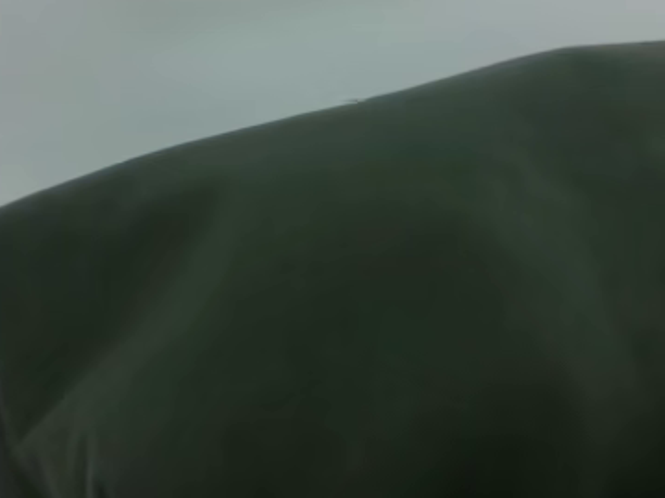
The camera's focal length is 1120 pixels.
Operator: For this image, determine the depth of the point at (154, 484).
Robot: About 19.8 cm.
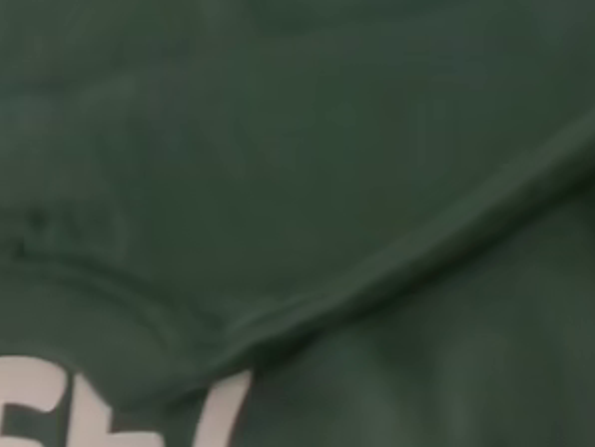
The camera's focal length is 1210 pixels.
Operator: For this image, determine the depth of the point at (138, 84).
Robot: About 34.4 cm.
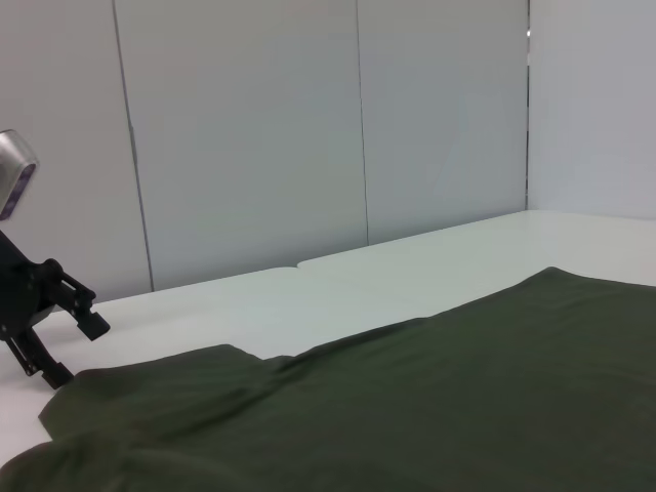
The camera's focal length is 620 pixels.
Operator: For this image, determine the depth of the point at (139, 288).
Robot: About 90.0 cm.
